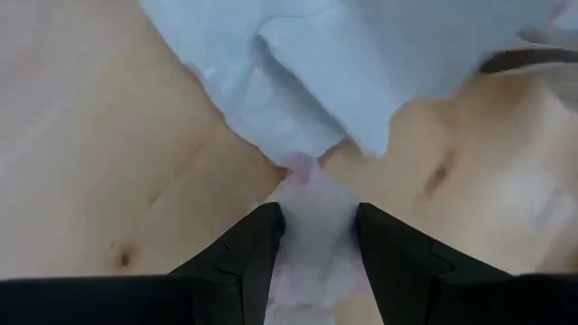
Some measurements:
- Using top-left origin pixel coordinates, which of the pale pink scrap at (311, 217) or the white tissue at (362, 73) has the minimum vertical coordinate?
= the white tissue
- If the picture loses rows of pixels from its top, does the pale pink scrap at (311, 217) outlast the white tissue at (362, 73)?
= yes
